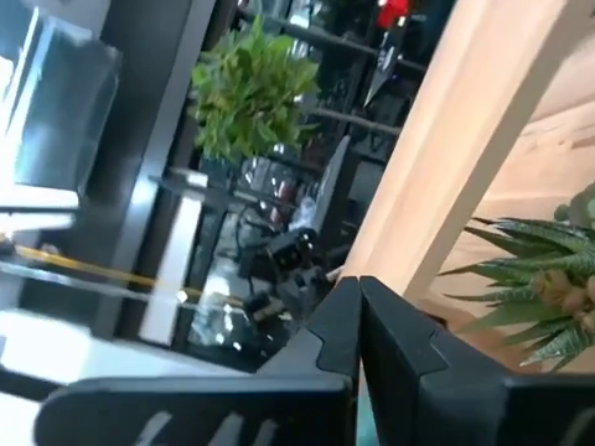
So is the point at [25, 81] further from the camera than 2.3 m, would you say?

yes

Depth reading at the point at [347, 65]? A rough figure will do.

3.9 m

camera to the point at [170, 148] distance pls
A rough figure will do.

4.0 m

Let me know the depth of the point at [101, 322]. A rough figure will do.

4.1 m

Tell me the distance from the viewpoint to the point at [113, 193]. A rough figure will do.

4.0 m

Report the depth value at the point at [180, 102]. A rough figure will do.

4.0 m

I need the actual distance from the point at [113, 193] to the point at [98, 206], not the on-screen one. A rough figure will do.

0.2 m

